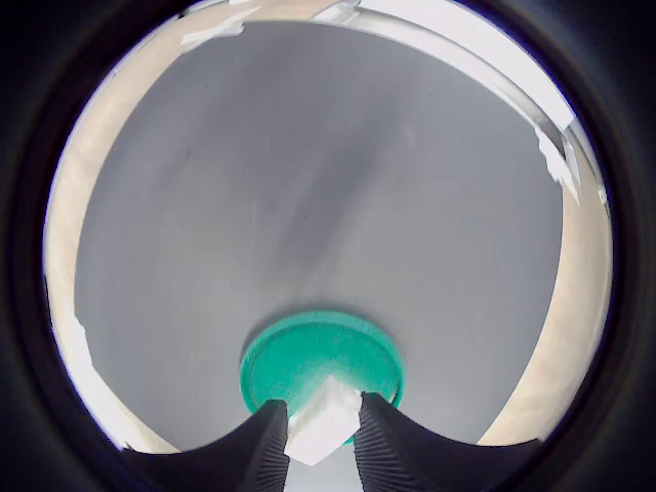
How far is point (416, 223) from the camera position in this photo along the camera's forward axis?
14.6cm

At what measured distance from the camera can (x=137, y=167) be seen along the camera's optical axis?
144mm

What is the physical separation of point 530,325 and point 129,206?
29.2 centimetres

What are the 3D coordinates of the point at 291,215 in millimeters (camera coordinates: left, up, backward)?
(19, 19, -144)

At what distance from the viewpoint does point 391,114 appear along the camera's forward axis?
0.493ft

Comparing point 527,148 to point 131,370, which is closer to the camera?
point 131,370

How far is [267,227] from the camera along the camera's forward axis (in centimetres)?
14.3

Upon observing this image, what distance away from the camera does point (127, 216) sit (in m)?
0.141

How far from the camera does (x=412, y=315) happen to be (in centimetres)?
14.2

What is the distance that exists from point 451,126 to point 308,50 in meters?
0.116

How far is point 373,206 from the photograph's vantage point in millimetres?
146

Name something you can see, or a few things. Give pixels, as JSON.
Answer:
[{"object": "tiny white plastic terminal", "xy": [325, 422]}]

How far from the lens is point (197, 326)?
0.138 meters

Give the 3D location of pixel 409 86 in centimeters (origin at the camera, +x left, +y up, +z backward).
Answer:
(-5.3, 11.3, -15.3)

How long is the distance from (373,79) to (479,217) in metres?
0.111

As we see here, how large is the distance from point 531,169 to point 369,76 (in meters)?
0.141
